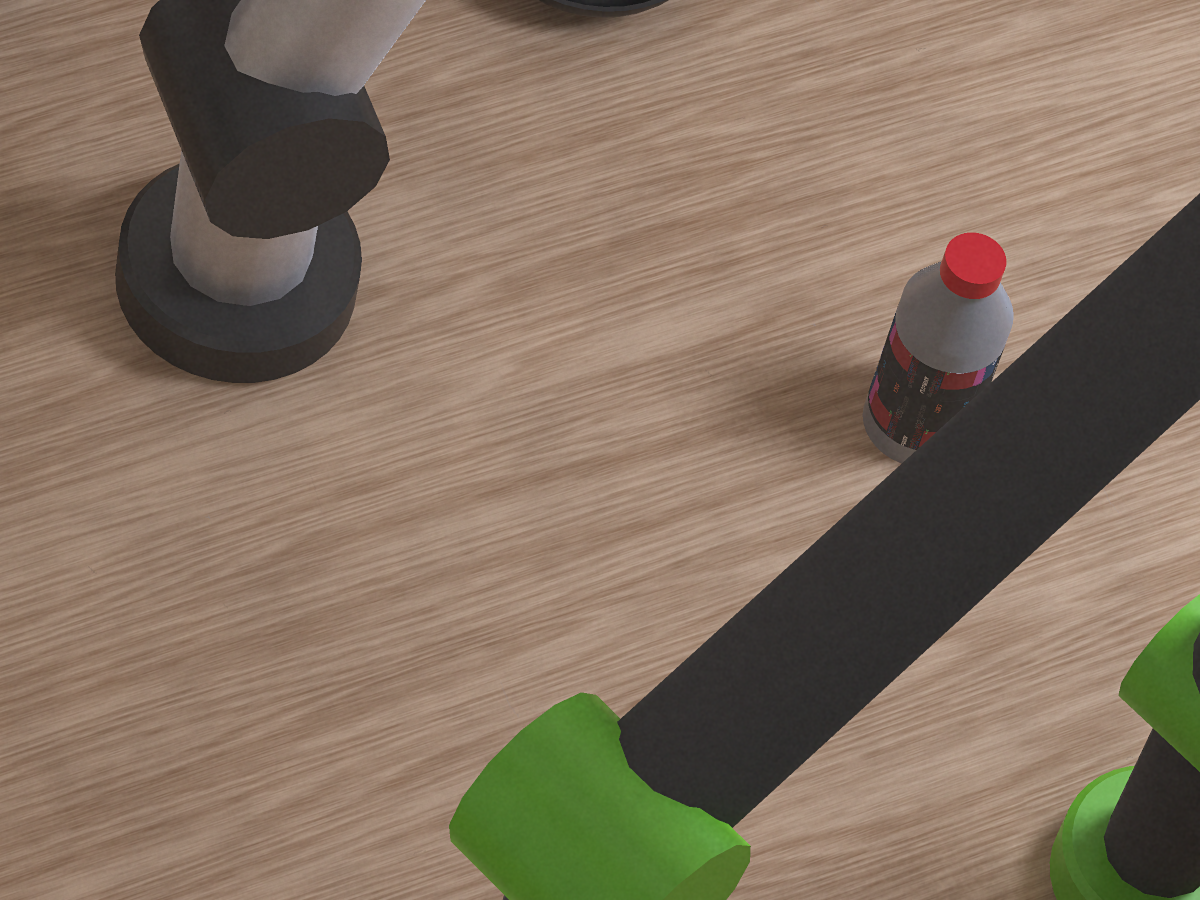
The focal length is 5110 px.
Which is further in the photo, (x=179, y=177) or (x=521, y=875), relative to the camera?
(x=179, y=177)

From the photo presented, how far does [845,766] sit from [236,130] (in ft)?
1.389

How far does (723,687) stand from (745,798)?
0.039 m

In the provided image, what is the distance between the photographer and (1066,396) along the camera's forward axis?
1756mm

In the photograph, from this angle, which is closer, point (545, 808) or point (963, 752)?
point (545, 808)

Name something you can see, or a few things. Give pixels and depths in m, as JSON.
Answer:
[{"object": "bottle", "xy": [939, 345], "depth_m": 2.468}]

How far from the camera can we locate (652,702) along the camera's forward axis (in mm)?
1743

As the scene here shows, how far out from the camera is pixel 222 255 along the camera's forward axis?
247.1 cm

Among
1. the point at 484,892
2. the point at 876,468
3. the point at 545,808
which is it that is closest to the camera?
the point at 545,808

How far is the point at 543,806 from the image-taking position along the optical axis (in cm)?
171.8

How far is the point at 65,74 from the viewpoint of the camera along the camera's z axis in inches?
102.65

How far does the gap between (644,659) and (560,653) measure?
0.041 metres

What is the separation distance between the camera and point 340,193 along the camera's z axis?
2420mm

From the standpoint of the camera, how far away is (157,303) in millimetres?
2497

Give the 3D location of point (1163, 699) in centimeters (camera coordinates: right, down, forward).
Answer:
(25.1, 11.1, 227.6)

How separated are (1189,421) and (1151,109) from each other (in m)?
0.196

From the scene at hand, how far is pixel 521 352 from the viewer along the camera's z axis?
2.555 metres

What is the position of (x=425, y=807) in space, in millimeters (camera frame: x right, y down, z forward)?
(-82, 168, 2407)
